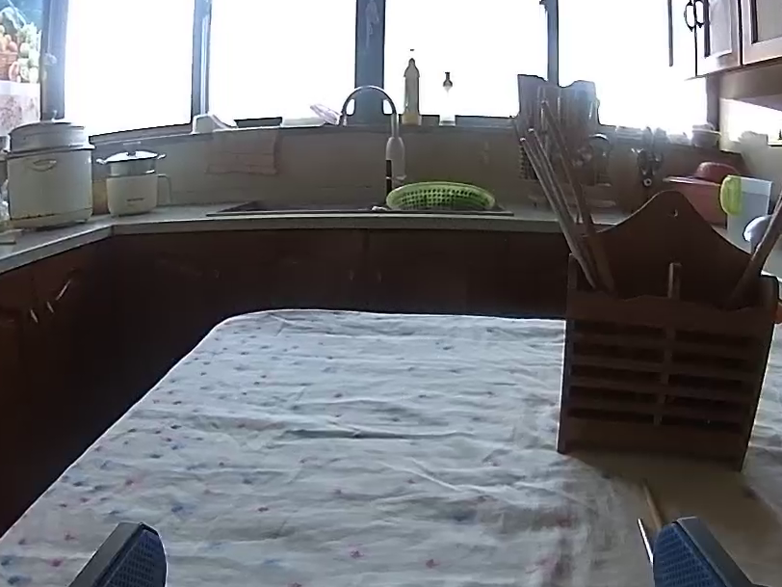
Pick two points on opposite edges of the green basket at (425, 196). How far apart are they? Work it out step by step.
True size ≈ 27.7 cm
Endpoints: (388, 196), (493, 196)
Apparent size = 493 - 388 = 105 px
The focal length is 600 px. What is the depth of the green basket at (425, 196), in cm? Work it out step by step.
Distance from the camera = focal length × true size / apparent size = 600 × 27.7 / 105 = 158.3 cm
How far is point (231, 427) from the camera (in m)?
0.43
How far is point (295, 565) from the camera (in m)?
0.28
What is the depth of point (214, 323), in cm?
149.1
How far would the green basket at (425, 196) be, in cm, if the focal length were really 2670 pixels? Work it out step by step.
Distance from the camera = focal length × true size / apparent size = 2670 × 27.7 / 105 = 704.4 cm
